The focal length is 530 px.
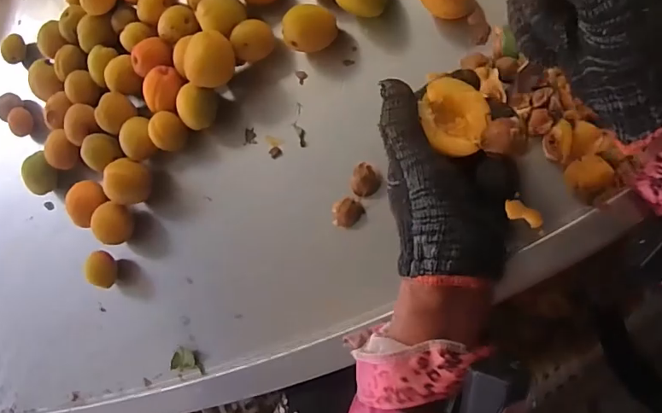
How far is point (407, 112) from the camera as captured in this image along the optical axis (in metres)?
0.301

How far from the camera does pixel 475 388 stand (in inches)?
10.94

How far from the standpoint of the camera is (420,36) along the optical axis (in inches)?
17.57

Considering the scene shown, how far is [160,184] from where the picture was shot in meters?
0.506

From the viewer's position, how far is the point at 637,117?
218mm

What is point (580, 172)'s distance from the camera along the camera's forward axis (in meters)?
0.332

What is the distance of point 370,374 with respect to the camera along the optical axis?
1.013 feet

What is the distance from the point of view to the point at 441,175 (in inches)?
11.66

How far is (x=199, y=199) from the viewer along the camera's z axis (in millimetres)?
479
